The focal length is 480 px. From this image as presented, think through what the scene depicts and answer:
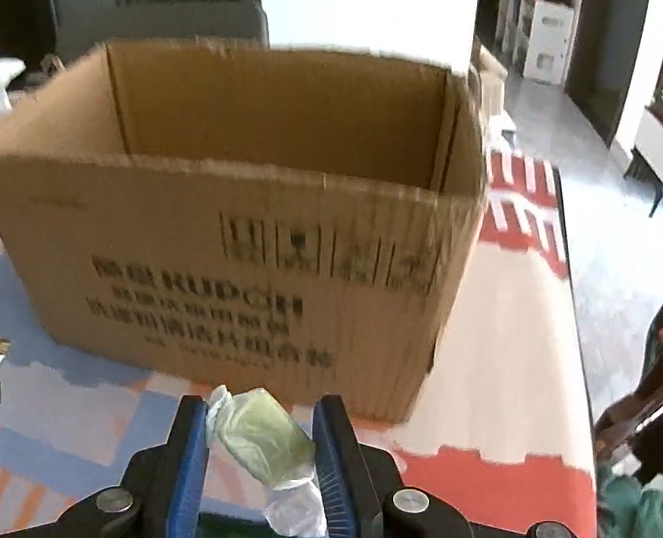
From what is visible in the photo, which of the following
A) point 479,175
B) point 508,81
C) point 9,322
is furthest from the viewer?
point 508,81

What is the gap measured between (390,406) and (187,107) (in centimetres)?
22.8

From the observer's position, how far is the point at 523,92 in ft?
9.446

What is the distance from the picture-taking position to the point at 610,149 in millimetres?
2353

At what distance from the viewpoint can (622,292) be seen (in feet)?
4.852

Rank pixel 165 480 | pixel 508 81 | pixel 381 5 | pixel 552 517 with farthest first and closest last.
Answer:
pixel 508 81 > pixel 381 5 > pixel 552 517 > pixel 165 480

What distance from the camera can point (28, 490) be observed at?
0.201 m

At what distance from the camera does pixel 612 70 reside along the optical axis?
2.443 metres

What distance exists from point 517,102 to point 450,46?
1.728m

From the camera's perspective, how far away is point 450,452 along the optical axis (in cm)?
24.7

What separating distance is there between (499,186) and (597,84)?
293.1cm

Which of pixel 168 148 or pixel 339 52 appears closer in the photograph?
pixel 339 52

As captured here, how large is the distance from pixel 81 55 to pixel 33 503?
2.280 feet

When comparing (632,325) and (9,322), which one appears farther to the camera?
(632,325)

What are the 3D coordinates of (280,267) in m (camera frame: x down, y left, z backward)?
(0.000, 0.020, -0.187)

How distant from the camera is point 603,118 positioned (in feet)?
8.394

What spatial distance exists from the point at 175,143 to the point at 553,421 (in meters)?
0.311

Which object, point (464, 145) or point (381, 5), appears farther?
point (381, 5)

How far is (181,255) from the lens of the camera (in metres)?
0.193

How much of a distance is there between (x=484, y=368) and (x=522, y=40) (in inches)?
141.24

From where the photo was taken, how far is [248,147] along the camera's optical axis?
12.50 inches

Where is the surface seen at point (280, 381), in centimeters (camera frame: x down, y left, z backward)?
(5.9, 2.6, -24.7)

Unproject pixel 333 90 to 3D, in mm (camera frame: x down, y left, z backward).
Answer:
(-108, -3, -280)
